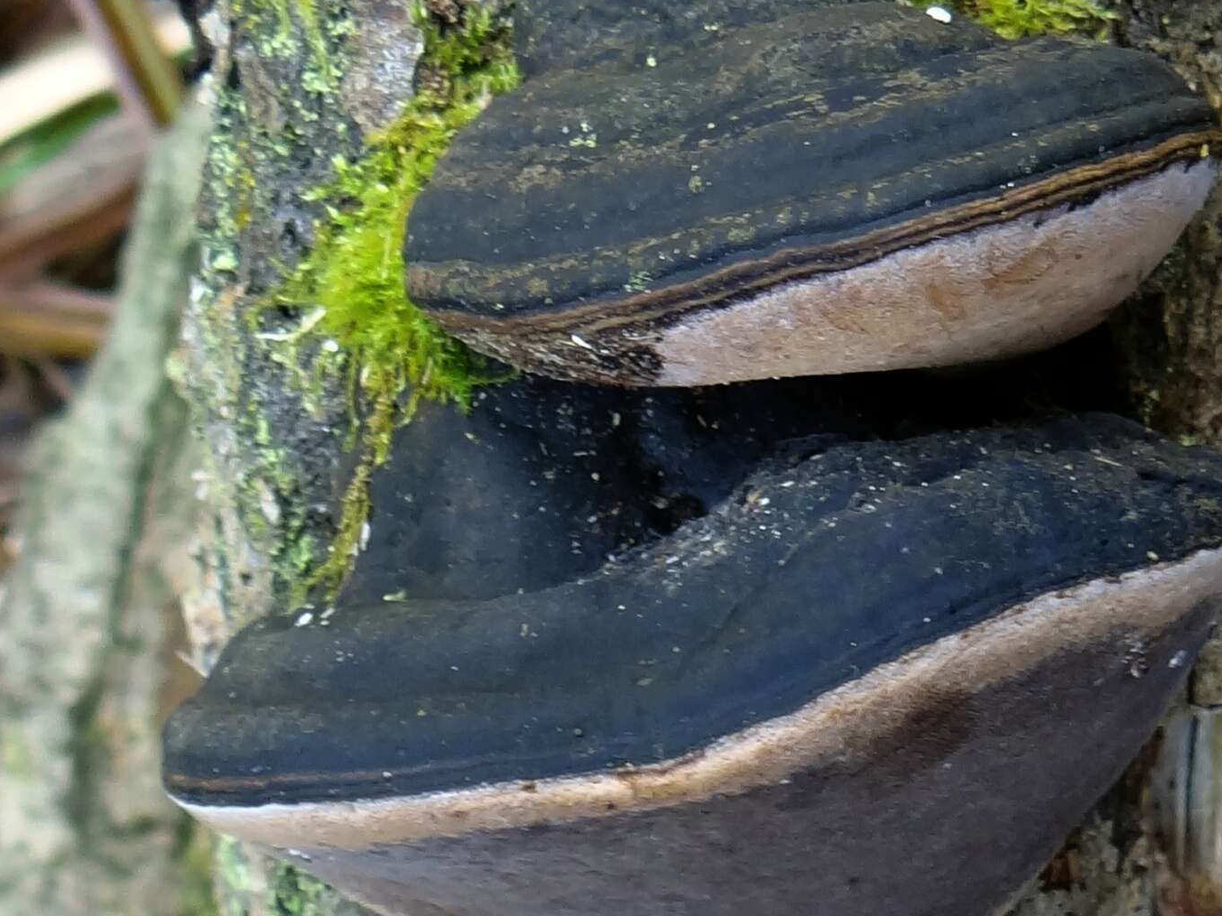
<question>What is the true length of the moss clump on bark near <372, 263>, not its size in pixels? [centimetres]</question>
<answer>5.8</answer>
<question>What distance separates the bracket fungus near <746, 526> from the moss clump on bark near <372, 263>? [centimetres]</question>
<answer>6.4</answer>
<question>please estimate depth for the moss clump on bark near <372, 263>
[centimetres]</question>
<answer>25.4</answer>
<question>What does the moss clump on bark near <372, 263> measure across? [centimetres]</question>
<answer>2.3</answer>
